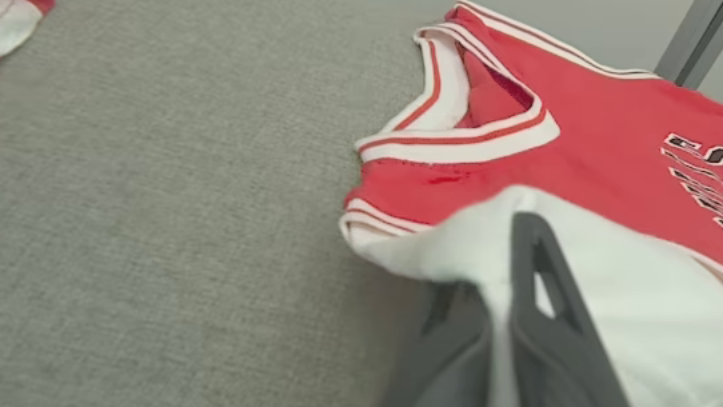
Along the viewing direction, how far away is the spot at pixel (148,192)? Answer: 23.4 cm
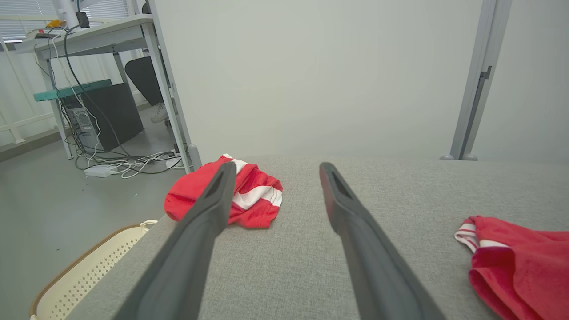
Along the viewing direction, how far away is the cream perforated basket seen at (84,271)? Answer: 52.5 cm
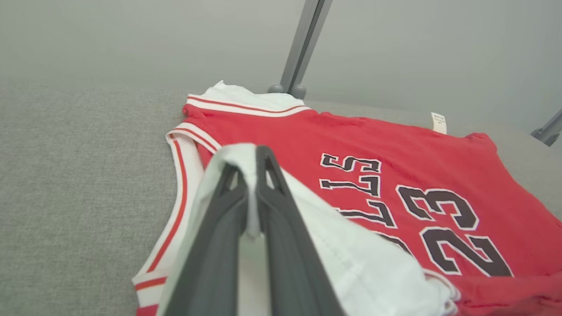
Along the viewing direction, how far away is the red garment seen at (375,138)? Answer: 33.9 cm
